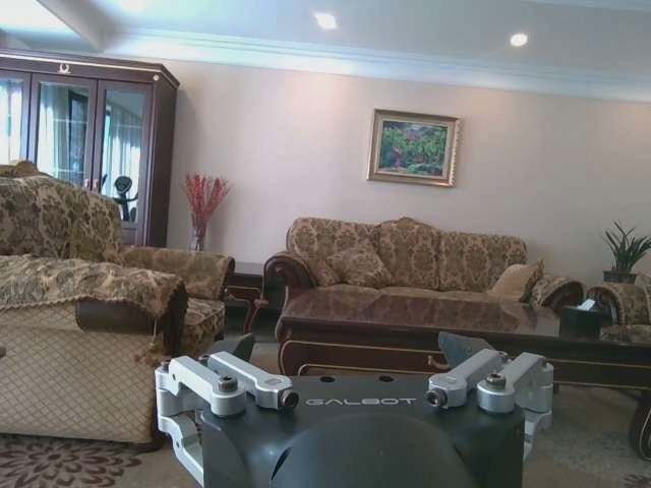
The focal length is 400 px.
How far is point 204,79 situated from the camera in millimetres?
3621

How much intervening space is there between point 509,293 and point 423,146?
1.513 m

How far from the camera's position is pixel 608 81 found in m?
3.696

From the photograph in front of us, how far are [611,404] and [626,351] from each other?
3.000ft

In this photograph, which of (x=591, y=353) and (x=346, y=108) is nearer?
(x=591, y=353)

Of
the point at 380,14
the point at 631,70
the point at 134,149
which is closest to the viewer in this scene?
the point at 380,14

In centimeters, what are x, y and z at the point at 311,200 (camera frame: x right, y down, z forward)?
(-13.6, -44.8, 369.8)

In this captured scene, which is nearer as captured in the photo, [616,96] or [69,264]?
[69,264]

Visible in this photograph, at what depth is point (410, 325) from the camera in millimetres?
1620

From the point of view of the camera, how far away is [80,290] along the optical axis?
49.33 inches

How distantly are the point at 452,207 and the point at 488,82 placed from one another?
1200 mm

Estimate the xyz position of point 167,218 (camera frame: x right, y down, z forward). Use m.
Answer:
(-1.450, -0.285, 3.643)

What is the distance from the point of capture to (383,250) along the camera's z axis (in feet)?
11.232

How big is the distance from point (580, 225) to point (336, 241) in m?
2.344

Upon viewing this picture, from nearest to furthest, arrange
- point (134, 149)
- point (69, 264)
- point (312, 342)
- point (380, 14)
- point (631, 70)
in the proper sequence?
point (69, 264) → point (312, 342) → point (380, 14) → point (134, 149) → point (631, 70)

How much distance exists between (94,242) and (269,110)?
224.9 centimetres

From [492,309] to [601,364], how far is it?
0.622 metres

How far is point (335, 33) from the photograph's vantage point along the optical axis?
3.365 m

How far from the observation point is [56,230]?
1.682 metres

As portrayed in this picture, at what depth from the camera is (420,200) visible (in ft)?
12.195

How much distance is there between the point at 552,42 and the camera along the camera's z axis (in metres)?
3.218

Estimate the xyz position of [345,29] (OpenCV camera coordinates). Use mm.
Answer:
(156, -1827, 3314)

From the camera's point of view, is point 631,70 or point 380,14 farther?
point 631,70
